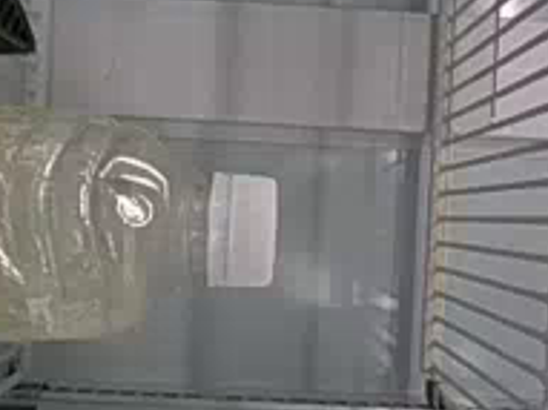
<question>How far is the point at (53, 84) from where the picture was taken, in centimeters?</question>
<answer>42.9</answer>
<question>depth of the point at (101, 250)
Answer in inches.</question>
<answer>5.8</answer>
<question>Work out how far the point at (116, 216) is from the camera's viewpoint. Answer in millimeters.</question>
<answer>149</answer>
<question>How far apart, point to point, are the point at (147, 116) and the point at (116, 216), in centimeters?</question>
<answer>29.7</answer>
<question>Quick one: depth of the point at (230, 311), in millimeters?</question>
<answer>451</answer>
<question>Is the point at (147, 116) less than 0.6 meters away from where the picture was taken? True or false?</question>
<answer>True.</answer>
